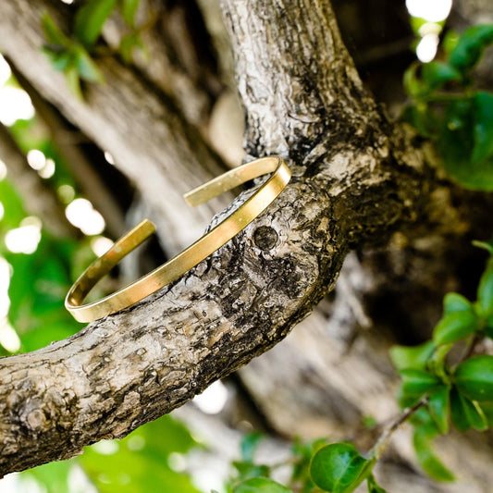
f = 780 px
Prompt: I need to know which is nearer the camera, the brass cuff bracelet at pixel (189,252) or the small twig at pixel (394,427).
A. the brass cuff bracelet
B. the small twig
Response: A

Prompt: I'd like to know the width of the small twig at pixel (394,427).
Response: 0.002m

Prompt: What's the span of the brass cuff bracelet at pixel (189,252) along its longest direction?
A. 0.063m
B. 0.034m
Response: A

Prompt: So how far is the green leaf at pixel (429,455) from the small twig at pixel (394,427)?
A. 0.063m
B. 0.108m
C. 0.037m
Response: C

